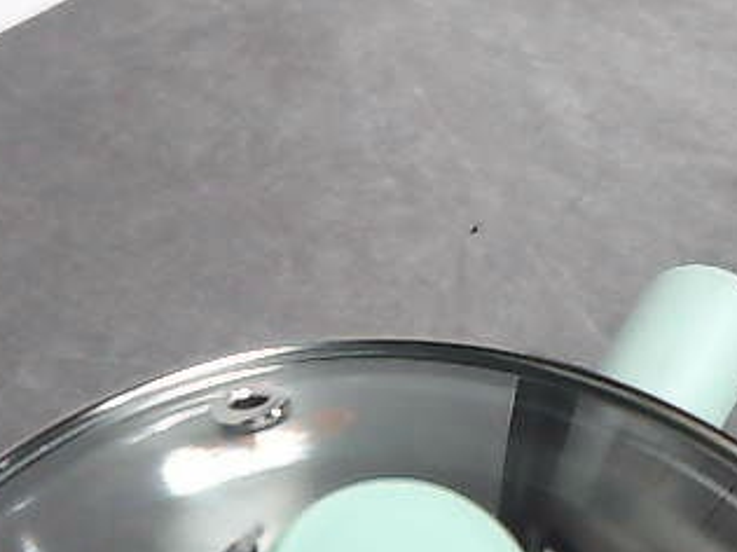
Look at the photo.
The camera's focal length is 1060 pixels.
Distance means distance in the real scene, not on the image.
The distance from the spot at (80, 475) to the spot at (490, 288) is 27.7cm.
Measured from the camera, the spot at (508, 80) is 56.3cm away.
The spot at (490, 288) has a depth from the camera of 43.3cm.
The spot at (17, 78) is more remote from the camera than the spot at (244, 410) by 35.7cm.
A string stretched from the spot at (731, 235) to the spot at (244, 410) would measure 33.5cm.
